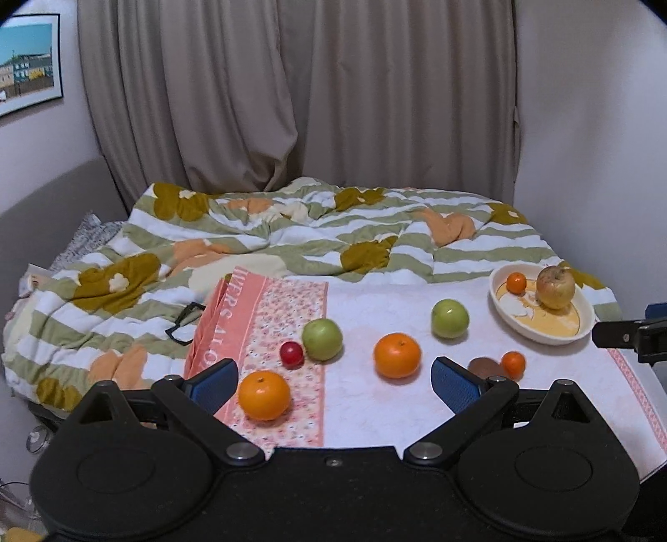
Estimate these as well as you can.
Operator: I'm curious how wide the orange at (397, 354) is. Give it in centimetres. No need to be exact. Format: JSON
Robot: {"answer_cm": 6}
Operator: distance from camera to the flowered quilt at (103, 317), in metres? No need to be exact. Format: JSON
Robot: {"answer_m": 0.74}
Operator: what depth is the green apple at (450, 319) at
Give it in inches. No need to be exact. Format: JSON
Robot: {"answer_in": 16}
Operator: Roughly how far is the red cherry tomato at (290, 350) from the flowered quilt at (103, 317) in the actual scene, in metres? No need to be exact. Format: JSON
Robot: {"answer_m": 0.73}
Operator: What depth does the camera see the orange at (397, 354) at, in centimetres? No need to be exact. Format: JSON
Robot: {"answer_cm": 35}
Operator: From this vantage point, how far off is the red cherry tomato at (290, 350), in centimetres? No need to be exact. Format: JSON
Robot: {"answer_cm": 39}
